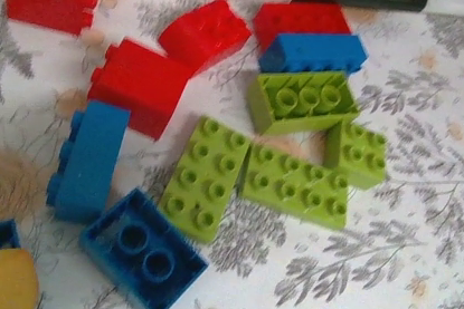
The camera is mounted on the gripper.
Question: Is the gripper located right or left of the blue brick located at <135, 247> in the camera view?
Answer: Right.

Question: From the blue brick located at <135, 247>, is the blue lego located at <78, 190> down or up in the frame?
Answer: Up.

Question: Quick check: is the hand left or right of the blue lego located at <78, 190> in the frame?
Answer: Right.

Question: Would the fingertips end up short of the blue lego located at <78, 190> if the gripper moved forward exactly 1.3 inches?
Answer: Yes.

